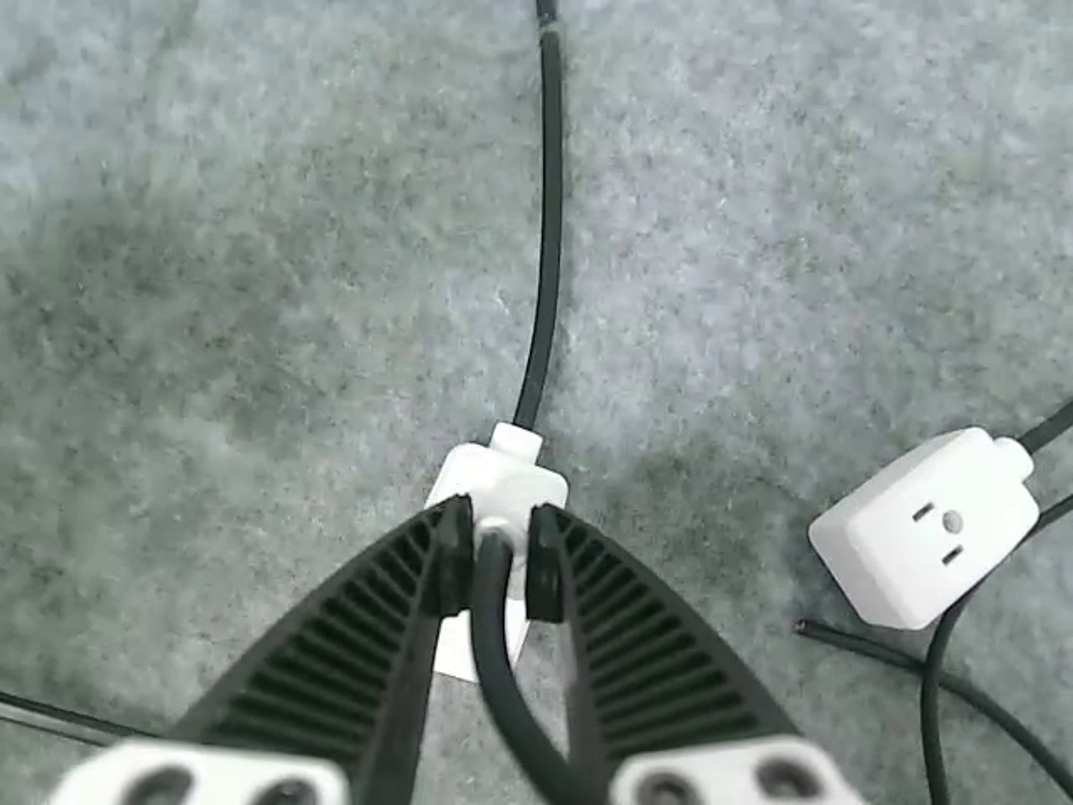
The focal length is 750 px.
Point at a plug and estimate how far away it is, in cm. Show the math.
Location: (911, 540)
Endpoints: (845, 591), (1028, 454)
Apparent size = sqrt((1028 - 845)^2 + (591 - 454)^2) = 229 px
True size: about 5.8 cm
Depth = focal length * true size / apparent size = 750 * 5.8 / 229 = 19.0 cm
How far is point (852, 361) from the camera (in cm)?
20.4
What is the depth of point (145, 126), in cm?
18.9
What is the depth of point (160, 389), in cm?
18.3
